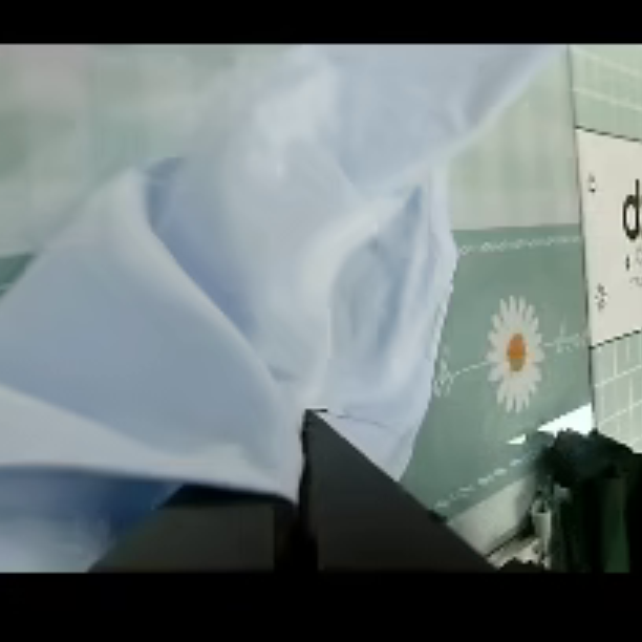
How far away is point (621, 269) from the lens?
3.326ft

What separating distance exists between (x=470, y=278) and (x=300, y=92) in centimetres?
26.1

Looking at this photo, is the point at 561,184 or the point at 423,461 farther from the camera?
the point at 561,184

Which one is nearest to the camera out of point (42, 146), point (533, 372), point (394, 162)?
point (42, 146)

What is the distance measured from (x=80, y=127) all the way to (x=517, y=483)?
1.854ft

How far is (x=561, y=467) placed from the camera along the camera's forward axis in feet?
2.681

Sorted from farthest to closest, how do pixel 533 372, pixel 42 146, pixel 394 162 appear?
pixel 533 372 → pixel 394 162 → pixel 42 146

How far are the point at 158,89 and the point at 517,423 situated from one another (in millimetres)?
507

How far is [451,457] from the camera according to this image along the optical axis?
689 mm

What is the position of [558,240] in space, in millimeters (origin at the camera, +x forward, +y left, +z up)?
(872, -272, 92)

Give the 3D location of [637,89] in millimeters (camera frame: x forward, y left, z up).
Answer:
(1068, -442, 324)

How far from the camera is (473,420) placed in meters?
0.721

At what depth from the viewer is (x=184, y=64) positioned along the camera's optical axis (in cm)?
48.2

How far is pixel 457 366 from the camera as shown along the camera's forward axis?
70.3cm

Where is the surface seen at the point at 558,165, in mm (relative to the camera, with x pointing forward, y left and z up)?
(877, -273, 180)

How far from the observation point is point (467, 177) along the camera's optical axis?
0.728 m

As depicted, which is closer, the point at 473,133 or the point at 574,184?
the point at 473,133

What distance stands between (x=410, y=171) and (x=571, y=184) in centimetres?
32.8

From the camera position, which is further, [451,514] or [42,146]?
[451,514]

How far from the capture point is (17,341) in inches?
14.99

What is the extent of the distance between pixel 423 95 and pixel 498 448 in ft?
1.142

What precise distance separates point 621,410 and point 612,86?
0.426 meters

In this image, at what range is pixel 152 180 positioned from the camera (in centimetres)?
45.5
